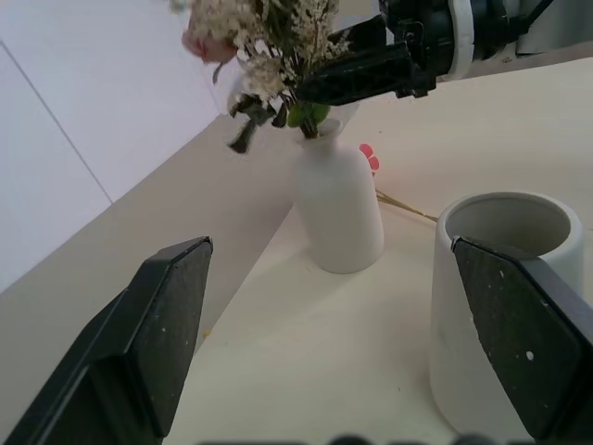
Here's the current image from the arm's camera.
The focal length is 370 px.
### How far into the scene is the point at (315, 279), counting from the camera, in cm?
37.6

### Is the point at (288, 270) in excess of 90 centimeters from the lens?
No

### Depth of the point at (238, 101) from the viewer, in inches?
9.9

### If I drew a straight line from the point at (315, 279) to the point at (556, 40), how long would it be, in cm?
26.9

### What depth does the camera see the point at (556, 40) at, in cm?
21.9

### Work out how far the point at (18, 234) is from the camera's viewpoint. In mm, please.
580

